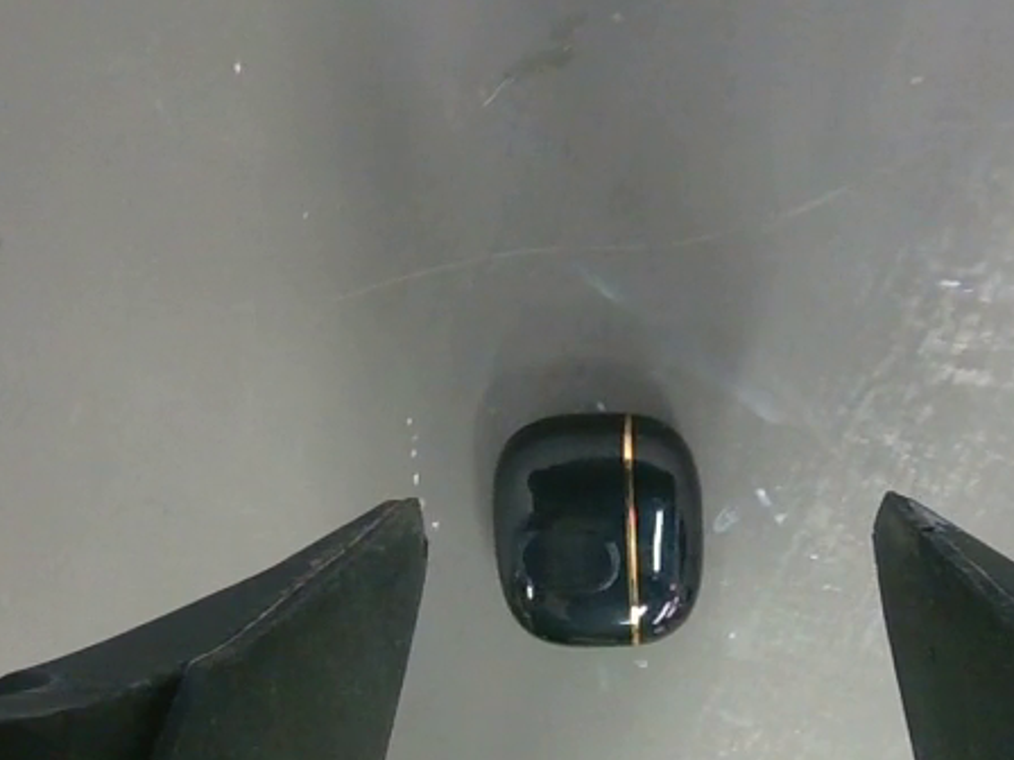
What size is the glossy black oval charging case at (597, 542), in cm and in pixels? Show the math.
True size ≈ 5.0 cm
Endpoints: (597, 415), (597, 643)
Size in the image = 643 - 415 = 228 px
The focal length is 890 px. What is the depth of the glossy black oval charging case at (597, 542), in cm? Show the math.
Depth = focal length × true size / size in the image = 890 × 5.0 / 228 = 19.5 cm
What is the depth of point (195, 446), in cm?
19.9
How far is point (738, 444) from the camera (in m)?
0.20
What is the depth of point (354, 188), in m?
0.18
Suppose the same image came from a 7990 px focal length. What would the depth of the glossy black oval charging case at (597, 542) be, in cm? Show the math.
Depth = focal length × true size / size in the image = 7990 × 5.0 / 228 = 175.2 cm
